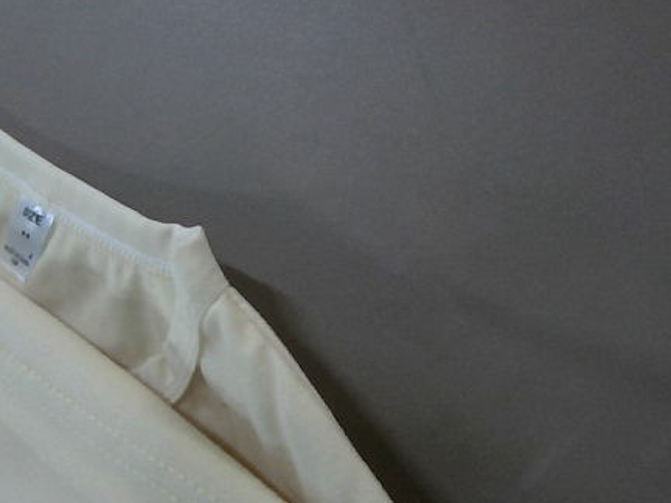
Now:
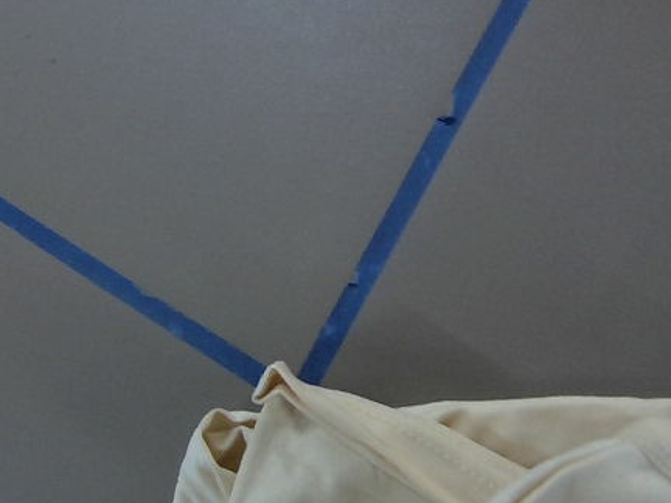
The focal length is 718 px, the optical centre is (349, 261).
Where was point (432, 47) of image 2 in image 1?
out of view
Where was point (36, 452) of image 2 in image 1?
out of view
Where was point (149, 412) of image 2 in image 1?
out of view
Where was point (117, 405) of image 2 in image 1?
out of view
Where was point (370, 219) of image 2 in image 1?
out of view
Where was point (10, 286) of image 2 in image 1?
out of view
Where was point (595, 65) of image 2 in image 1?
out of view
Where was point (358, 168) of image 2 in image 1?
out of view
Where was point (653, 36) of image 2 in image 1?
out of view
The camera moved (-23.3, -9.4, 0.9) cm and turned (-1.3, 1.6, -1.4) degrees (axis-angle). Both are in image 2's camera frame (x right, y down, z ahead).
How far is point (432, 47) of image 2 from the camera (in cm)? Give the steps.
In image 1: out of view, so can't triangulate
Depth by eye: about 28.4 cm
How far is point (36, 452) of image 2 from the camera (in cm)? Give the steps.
In image 1: out of view, so can't triangulate
Depth by eye: about 32.7 cm
